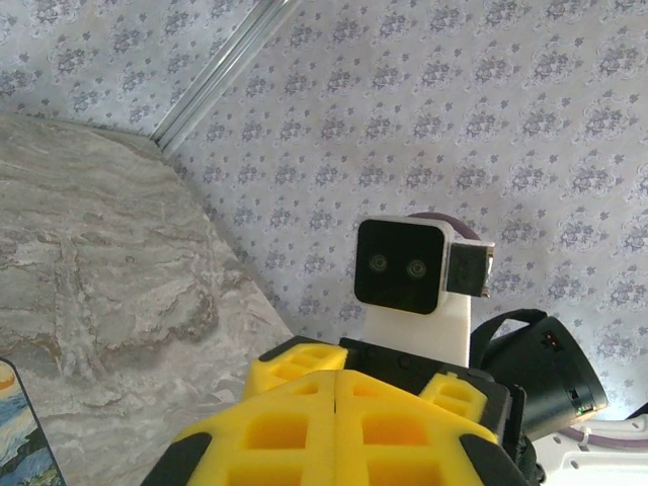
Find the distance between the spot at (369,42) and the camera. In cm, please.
approximately 70.7 cm
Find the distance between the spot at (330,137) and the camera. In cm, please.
approximately 75.1 cm
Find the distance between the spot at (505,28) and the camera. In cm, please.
approximately 62.8 cm
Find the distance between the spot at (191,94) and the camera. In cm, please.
approximately 81.3 cm
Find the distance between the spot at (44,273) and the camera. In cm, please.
approximately 45.4 cm
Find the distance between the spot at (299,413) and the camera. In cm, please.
approximately 7.0 cm
